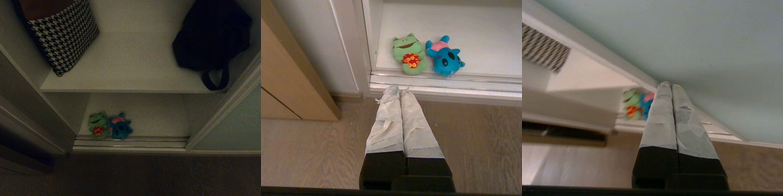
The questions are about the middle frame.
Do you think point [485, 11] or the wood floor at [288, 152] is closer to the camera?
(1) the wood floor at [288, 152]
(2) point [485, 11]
1
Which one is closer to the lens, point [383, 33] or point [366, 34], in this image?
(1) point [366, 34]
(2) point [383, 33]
1
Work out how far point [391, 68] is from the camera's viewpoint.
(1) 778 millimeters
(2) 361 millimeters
1
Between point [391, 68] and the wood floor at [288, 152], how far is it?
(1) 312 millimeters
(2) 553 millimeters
2
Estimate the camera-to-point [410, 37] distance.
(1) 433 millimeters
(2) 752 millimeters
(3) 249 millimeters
2
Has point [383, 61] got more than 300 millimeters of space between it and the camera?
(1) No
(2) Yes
2
